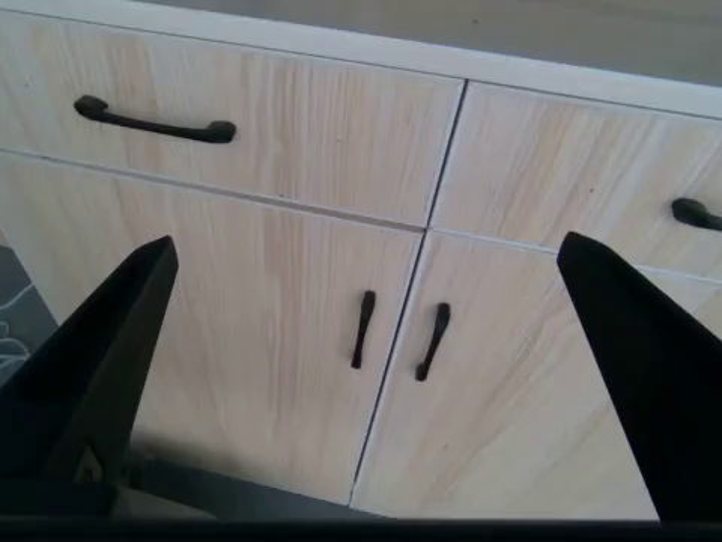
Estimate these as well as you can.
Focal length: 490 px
**For the spot at pixel <221, 459> and the spot at pixel <229, 191>, how much farther from the camera is the first?**
23.1 in behind.

**For the spot at pixel <48, 256> and the spot at pixel <489, 270>, how much farther from the camera is the first?**
4.8 in behind.

**For the spot at pixel <146, 169> and the spot at pixel <555, 30>, how much farther from the camera is the first?**
3.2 in behind.

**For the drawer fronts near <202, 166> and the spot at pixel <575, 48>, how much farther from the camera is the first?**
3.3 in behind.

**In the actual world, the spot at pixel <48, 256> is how far from the drawer fronts near <202, 166>?**
Roughly 12.6 in in a straight line.

**Estimate the distance that separates the spot at pixel <229, 191> and the spot at pixel <146, 169>.**
roughly 3.0 in

**Measure the straight-line distance from the spot at pixel <489, 270> to the spot at pixel <221, 459>.**
Around 31.3 in.

